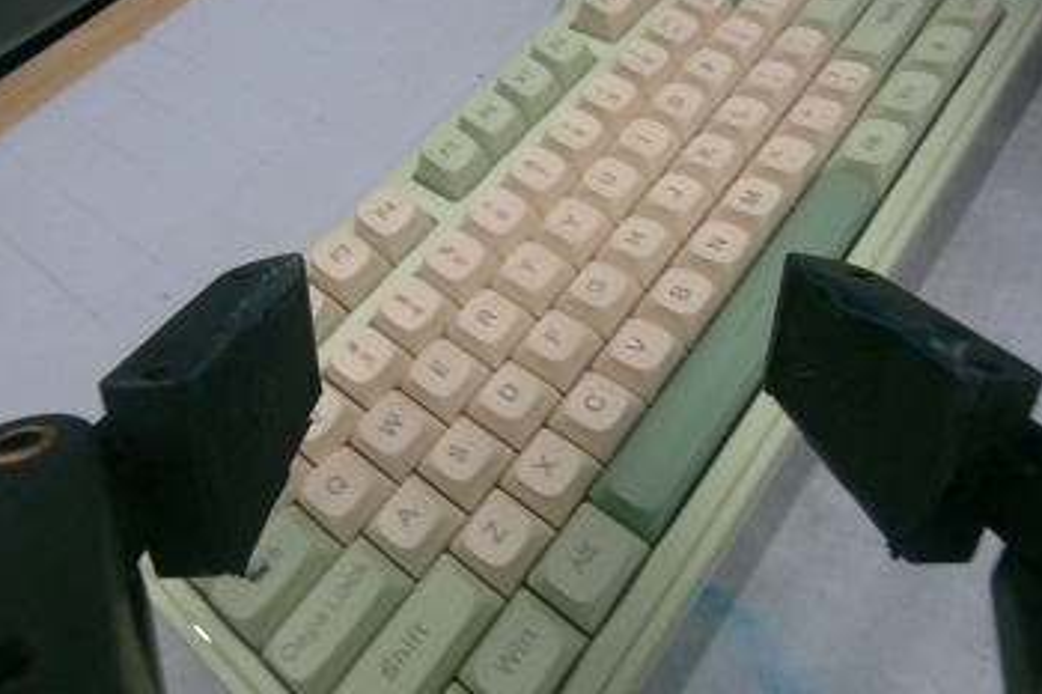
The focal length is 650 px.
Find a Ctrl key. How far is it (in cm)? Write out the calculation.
Pixel: (317, 641)
Endpoints: (309, 596), (363, 643)
Span in pixels = sqrt((363 - 309)^2 + (643 - 596)^2) = 72 px
True span ≈ 1.6 cm
Depth = focal length * true span / span in pixels = 650 * 1.6 / 72 = 14.4 cm
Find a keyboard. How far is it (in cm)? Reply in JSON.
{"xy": [730, 123], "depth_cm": 19.4}
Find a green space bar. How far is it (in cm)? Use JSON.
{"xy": [668, 448], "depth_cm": 14.7}
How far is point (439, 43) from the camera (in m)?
0.30
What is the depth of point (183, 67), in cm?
32.4
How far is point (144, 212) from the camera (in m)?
0.27
